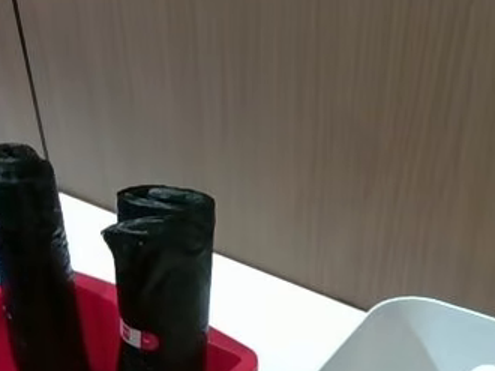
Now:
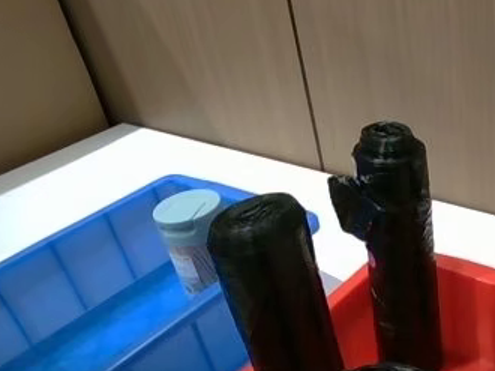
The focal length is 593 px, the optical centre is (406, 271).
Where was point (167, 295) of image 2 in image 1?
out of view
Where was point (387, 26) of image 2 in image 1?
[108, 56]
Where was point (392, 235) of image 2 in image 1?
[17, 253]
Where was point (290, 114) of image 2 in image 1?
[19, 125]
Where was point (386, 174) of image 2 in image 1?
[4, 193]
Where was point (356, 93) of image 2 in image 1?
[82, 115]
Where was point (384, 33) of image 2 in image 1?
[106, 63]
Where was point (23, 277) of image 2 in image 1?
out of view
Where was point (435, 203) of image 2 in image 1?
hidden
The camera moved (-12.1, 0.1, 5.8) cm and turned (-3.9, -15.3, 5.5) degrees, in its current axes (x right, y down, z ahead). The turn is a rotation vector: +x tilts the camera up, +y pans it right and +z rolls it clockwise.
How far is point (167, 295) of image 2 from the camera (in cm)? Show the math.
Match in image 1: out of view, so can't triangulate
Estimated depth ≈ 48.9 cm
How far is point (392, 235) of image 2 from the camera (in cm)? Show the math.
Match in image 1: (17, 253)
Lens distortion: too large to triangulate
Estimated depth ≈ 31.8 cm
